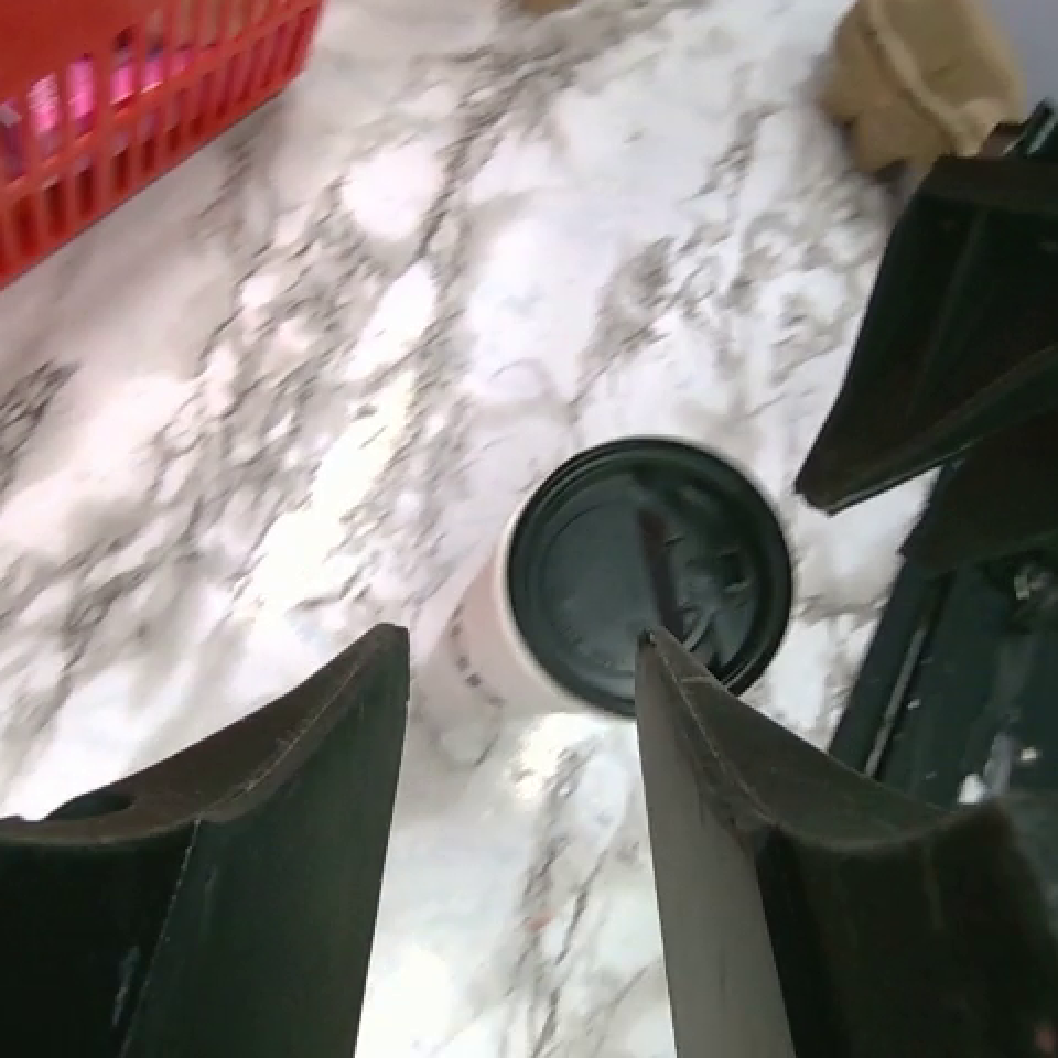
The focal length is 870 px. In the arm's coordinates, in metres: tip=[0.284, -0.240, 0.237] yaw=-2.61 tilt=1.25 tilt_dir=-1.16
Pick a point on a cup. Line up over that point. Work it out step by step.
Cup: at (651, 574)
Going straight down, the gripper lands at: (354, 764)
Gap right in the image ≈ 0.077 m
Gap up in the image ≈ 0.054 m
Image right, in the arm's axes = (cos(yaw), sin(yaw)) = (cos(-2.61), sin(-2.61)) = (-0.862, -0.507)
Image up, in the arm's axes = (-sin(yaw), cos(yaw)) = (0.507, -0.862)
Move = gap right × image right + gap up × image up = 0.077 × (-0.862, -0.507) + 0.054 × (0.507, -0.862) = (-0.039, -0.086) m
Target = tip + move = (0.284, -0.240) + (-0.039, -0.086) = (0.245, -0.326) m
Distance to move = √((-0.039)² + (-0.086)²) = 0.094 m
Lined up before moving (within 0.02 m)? 0.094 ≥ 0.02, so no
